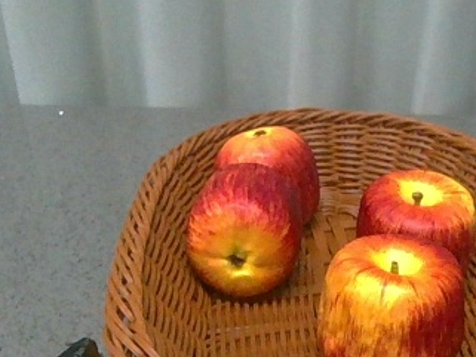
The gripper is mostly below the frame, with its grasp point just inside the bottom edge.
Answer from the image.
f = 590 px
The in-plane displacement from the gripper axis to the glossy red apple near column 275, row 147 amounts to 15 mm left and 74 mm down.
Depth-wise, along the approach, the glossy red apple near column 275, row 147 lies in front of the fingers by 265 mm.
